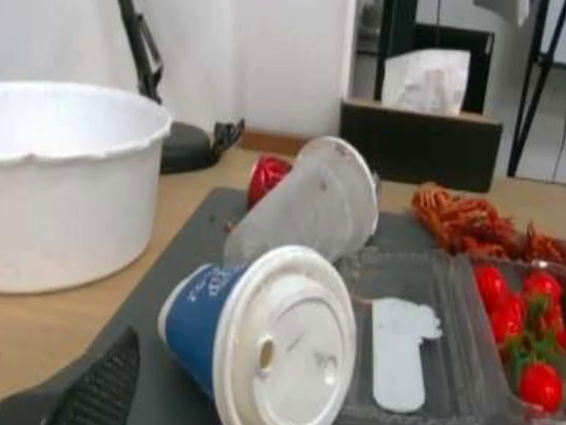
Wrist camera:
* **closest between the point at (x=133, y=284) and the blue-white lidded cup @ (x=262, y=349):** The blue-white lidded cup @ (x=262, y=349).
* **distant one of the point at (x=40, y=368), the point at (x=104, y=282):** The point at (x=104, y=282).
